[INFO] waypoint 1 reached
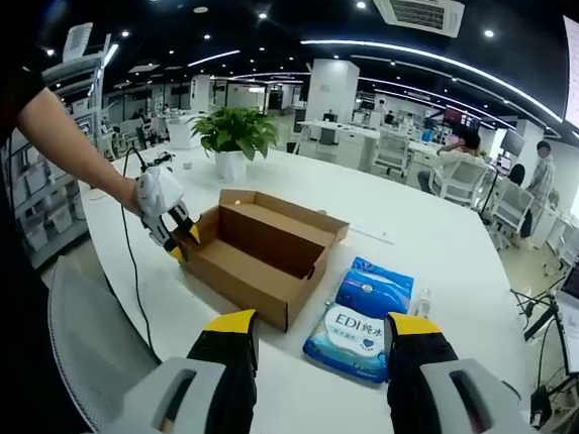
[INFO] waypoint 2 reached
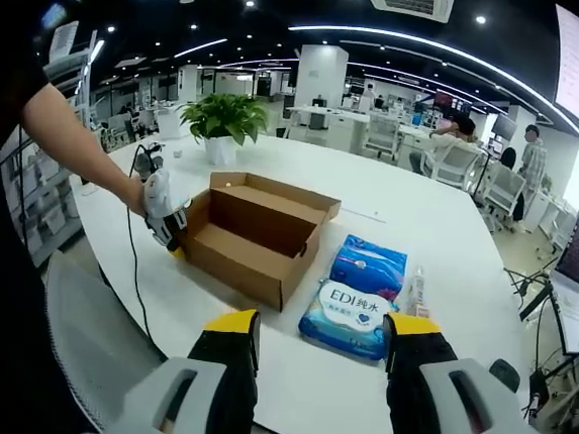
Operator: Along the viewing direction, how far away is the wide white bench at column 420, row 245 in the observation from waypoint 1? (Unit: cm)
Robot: 55.8
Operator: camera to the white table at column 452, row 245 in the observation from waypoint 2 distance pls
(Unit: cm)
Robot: 49.2
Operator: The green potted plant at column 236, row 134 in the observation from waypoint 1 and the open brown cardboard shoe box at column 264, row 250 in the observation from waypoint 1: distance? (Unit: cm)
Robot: 52.0
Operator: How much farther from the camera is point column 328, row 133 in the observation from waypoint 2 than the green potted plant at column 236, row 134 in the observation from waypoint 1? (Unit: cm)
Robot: 245.3
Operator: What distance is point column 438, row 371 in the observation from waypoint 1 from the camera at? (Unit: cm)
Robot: 4.4
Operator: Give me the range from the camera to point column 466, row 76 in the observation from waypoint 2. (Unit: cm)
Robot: 316.0
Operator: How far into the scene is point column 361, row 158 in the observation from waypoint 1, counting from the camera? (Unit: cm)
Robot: 314.6
